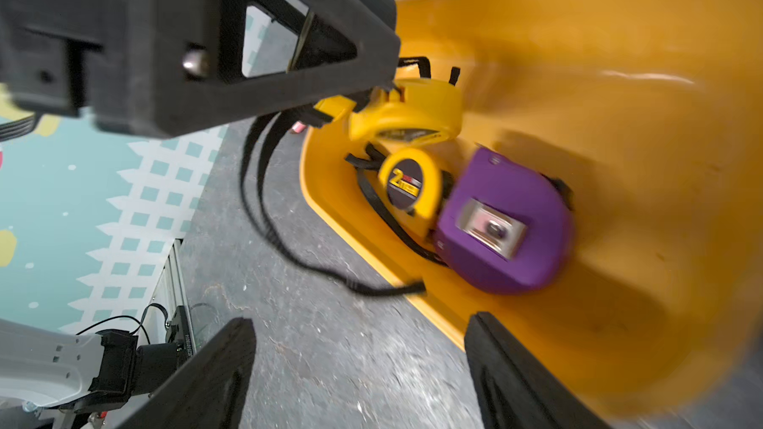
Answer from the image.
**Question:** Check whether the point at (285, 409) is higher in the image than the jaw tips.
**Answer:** no

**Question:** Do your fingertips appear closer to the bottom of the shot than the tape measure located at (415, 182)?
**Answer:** yes

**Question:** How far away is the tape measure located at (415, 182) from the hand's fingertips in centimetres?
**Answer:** 12.7 centimetres

